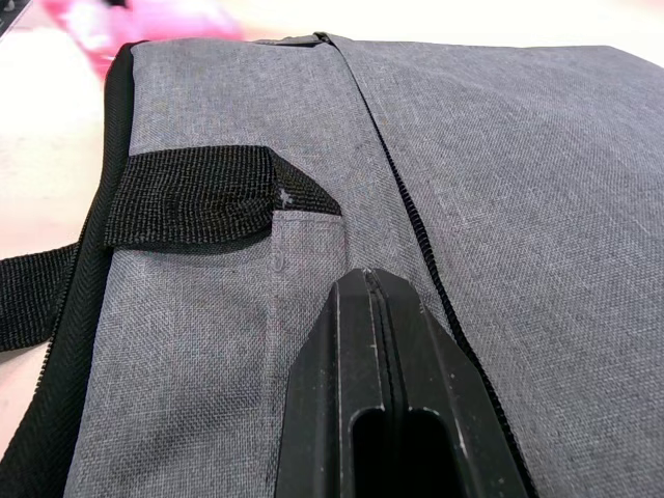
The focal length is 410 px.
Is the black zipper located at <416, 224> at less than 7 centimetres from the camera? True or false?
false
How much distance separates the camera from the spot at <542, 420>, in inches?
2.9 inches
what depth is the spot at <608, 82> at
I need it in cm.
17.5 centimetres
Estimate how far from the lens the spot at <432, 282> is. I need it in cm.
9.4 centimetres
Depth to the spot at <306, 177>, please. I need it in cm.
11.9 centimetres
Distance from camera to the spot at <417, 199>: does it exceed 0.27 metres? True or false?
false
